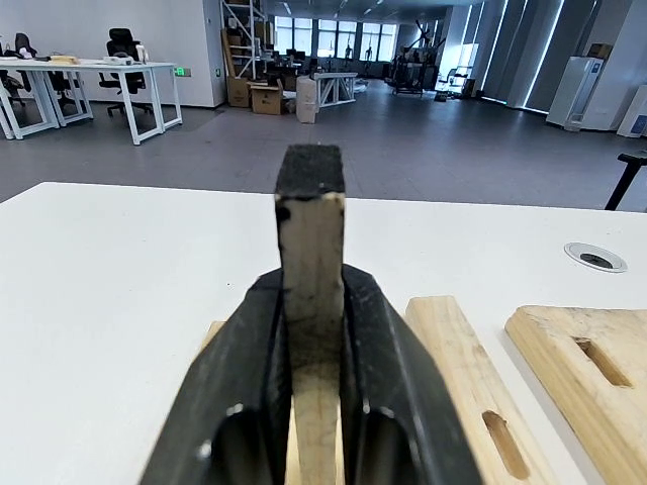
| range to the spot at pixel [389, 318] (metres) | 0.068 |
| point-to-point distance the crossbar at [310, 221]–the spot at pixel [205, 253] (metres) | 0.259 |
| the crossbar at [310, 221] observed depth (metres) | 0.059 |
| depth at the spot at pixel [96, 285] (metres) | 0.247 |
| the spot at pixel [486, 463] camera depth (metres) | 0.135 |
| the spot at pixel [205, 253] farther than the spot at pixel [97, 454] by (metres) | 0.147 |
